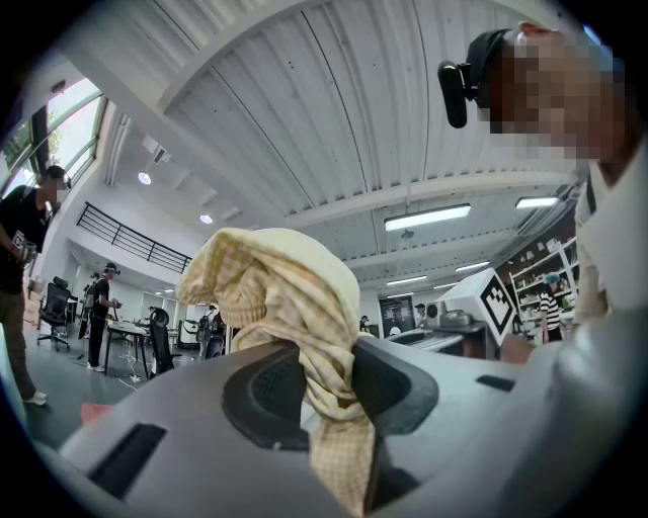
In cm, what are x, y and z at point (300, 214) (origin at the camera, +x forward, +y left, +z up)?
(204.8, 35.0, 61.2)

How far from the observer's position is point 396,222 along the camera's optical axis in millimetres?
1771

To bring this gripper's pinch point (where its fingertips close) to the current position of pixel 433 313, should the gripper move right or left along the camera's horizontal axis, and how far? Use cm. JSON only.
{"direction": "right", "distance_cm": 14.4}

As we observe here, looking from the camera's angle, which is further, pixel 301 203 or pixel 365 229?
pixel 365 229

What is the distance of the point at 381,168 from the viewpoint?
1463 mm

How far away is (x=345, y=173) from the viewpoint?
1538 mm

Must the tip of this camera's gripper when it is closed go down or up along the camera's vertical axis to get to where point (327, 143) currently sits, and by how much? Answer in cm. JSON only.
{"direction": "up", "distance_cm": 113.1}

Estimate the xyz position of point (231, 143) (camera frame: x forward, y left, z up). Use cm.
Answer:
(109.7, 88.7, 109.6)

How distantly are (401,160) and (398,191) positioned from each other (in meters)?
0.375

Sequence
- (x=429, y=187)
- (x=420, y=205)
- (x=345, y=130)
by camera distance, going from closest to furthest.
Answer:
(x=345, y=130)
(x=429, y=187)
(x=420, y=205)

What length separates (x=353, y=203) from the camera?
179.9 cm

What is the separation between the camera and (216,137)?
39.38 inches

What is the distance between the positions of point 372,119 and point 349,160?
1.481 ft

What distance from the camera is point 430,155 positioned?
1.252 m

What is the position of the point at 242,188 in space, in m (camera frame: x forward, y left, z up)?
(1.410, 0.874, 0.744)

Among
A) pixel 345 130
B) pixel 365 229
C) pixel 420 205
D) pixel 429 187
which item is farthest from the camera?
pixel 365 229

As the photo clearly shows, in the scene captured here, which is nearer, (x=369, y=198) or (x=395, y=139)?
(x=395, y=139)

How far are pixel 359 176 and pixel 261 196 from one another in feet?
3.839

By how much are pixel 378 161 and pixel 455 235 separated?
2656 millimetres

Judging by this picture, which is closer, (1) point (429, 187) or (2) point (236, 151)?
(2) point (236, 151)

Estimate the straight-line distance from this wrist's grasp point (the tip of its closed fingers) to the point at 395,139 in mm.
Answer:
1708

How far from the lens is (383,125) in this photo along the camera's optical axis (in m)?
1.044

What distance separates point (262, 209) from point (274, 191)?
0.273 metres

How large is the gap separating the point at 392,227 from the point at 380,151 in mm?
939

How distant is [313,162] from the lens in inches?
55.27

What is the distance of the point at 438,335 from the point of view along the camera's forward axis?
0.148m

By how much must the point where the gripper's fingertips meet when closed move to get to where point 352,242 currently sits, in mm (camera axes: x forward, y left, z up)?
(2784, -516, 378)
